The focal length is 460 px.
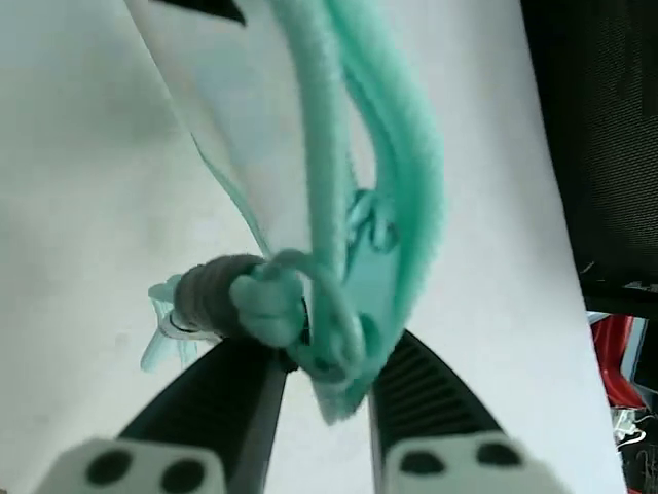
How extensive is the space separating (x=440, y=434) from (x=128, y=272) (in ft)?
0.707

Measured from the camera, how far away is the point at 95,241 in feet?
0.808

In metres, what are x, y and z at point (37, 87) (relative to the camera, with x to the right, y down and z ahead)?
(-0.155, -0.082, 0.239)

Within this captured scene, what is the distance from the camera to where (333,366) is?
4.16 inches

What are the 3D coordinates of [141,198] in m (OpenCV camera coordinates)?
(-0.111, -0.028, 0.261)

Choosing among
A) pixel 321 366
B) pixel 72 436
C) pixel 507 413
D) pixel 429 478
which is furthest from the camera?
pixel 507 413

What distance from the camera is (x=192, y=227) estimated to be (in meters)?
0.274

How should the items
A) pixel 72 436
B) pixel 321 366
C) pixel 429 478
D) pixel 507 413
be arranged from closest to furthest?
1. pixel 429 478
2. pixel 321 366
3. pixel 72 436
4. pixel 507 413

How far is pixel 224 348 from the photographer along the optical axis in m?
0.112

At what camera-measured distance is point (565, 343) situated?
469 millimetres

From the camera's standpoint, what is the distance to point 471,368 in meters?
0.391

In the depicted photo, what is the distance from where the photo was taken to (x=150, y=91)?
26.8 cm

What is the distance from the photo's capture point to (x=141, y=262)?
0.258m

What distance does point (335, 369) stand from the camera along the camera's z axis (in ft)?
0.347

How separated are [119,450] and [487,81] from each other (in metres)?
0.443

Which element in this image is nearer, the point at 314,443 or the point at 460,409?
the point at 460,409

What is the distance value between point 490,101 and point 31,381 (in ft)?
1.355

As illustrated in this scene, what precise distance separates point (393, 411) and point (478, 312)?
0.330m

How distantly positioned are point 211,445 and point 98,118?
22.8cm

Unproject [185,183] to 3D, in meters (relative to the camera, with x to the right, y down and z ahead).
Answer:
(-0.090, -0.037, 0.273)

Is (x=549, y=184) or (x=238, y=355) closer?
(x=238, y=355)

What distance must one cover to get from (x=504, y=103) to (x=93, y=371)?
0.407 m

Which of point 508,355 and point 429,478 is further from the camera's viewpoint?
point 508,355
